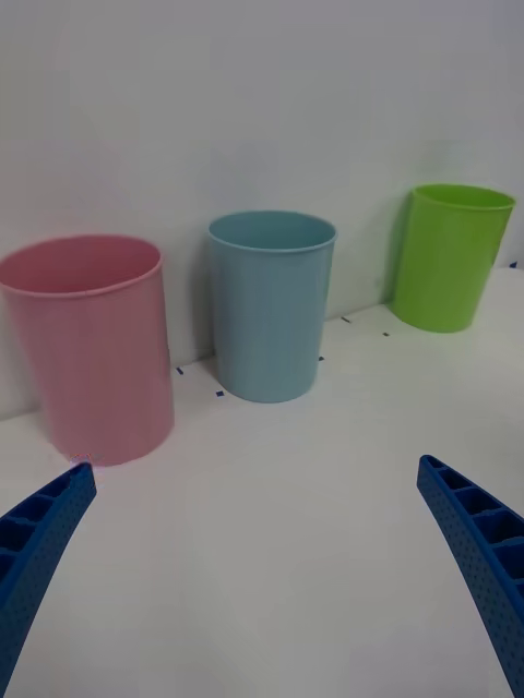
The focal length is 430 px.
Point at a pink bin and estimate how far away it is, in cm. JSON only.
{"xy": [93, 333], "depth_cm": 39.9}
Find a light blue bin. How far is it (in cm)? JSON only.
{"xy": [270, 287], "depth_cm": 49.8}
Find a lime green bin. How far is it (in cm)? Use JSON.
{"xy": [448, 251], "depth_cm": 69.7}
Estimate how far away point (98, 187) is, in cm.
49.2
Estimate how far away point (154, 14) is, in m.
0.439
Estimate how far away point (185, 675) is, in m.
0.324
